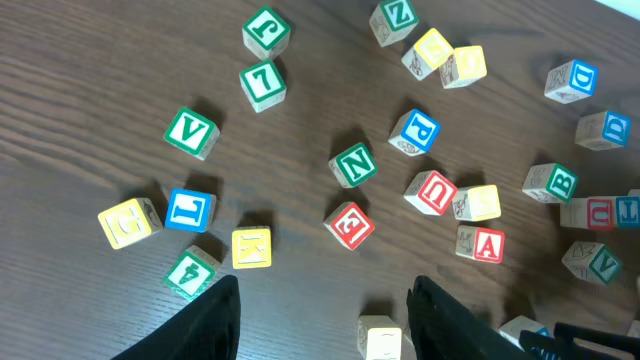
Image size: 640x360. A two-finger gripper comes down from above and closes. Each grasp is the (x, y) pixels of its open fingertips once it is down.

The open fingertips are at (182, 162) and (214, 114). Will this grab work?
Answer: Yes

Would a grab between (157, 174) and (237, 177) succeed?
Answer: No

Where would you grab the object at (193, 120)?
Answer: [[168, 122], [224, 151]]

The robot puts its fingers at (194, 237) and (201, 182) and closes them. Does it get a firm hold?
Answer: Yes

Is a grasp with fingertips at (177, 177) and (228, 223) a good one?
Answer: Yes

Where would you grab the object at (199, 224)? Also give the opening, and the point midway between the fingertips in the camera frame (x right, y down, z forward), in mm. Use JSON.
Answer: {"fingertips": [[166, 202], [223, 216]], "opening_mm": 47, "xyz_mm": [-108, 25, 275]}

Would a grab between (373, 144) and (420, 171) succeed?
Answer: No

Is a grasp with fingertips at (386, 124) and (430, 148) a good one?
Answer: Yes

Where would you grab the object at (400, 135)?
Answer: [[385, 121], [431, 150]]

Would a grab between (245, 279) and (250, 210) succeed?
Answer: Yes

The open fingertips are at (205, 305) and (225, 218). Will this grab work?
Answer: No

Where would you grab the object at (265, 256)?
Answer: [[222, 245], [283, 243]]

